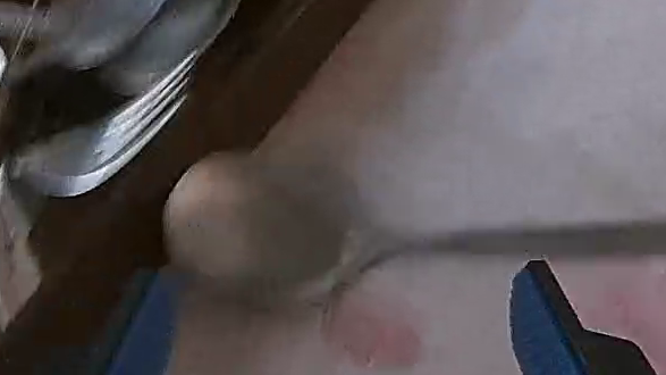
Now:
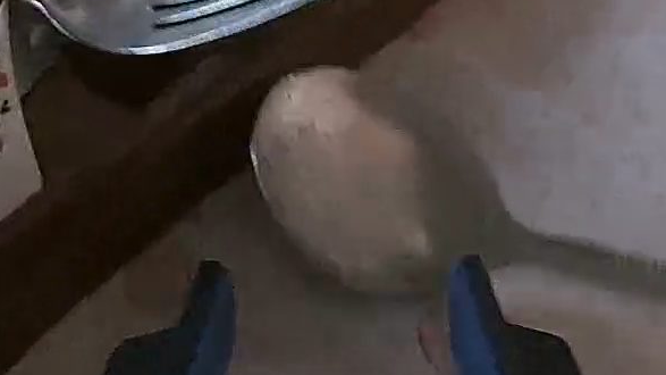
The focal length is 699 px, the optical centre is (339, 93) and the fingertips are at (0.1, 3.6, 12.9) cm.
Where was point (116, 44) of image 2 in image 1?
[69, 189]
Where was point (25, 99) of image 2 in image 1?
[31, 234]
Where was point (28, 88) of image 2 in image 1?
[33, 225]
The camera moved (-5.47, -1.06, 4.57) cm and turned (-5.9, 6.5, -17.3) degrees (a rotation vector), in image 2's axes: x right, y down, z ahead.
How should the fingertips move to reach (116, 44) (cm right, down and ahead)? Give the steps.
Match in image 1: (69, 189)
Lens distortion: too large to triangulate
Depth by eye ≈ 14.0 cm
Right of the camera = (x − centre x) × depth ÷ focal length = (116 − 339) × 14.0 ÷ 699 = -4.5 cm
Down from the camera = (y − centre y) × depth ÷ focal length = (44 − 93) × 14.0 ÷ 699 = -1.0 cm
From the fingertips = (right, down, depth) − fingertips = (-4.5, -1.0, 14.0) − (0.1, 3.6, 12.9) = (-4.6, -4.6, 1.1) cm
Between the fingers? no
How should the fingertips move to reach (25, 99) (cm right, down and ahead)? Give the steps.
Match in image 1: (31, 234)
Lens distortion: too large to triangulate
Depth by eye ≈ 14.6 cm
Right of the camera ≈ -7.1 cm
Down from the camera ≈ 0.1 cm
From the fingertips = (right, down, depth) − fingertips = (-7.1, 0.1, 14.6) − (0.1, 3.6, 12.9) = (-7.2, -3.5, 1.7) cm
Between the fingers? no
